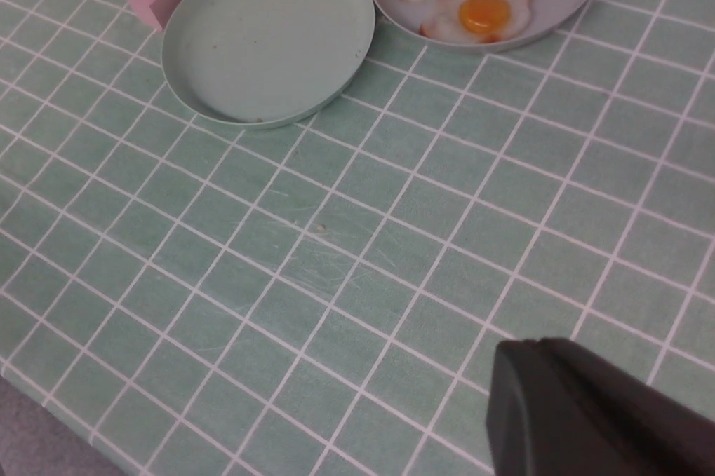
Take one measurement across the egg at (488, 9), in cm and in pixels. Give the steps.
True span ≈ 8.3 cm
Edge pixels: (423, 21), (529, 2)
Span in pixels = sqrt((529 - 423)^2 + (21 - 2)^2) = 108 px
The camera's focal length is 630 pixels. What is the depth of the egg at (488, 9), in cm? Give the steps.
Depth = focal length * true span / span in pixels = 630 * 8.3 / 108 = 48.4 cm
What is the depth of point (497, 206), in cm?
45.2
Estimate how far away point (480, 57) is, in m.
0.507
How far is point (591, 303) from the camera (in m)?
0.409
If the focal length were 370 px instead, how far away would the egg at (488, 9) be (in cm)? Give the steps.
Depth = focal length * true span / span in pixels = 370 * 8.3 / 108 = 28.4 cm
